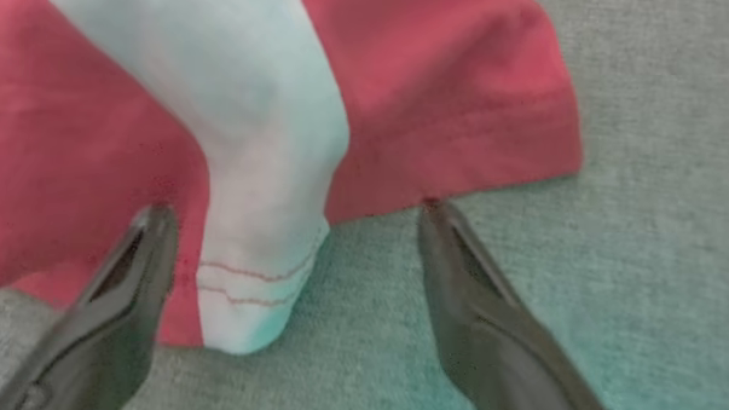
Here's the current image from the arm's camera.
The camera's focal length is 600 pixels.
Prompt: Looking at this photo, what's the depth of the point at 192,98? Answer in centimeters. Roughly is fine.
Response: 10 centimeters

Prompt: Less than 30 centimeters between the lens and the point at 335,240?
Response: yes

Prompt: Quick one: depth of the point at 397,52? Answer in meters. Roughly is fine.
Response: 0.11 meters

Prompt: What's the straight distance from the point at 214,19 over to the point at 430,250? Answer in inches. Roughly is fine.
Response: 2 inches

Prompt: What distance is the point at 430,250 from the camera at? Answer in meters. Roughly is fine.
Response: 0.10 meters

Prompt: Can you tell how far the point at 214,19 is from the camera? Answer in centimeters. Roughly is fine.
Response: 9 centimeters

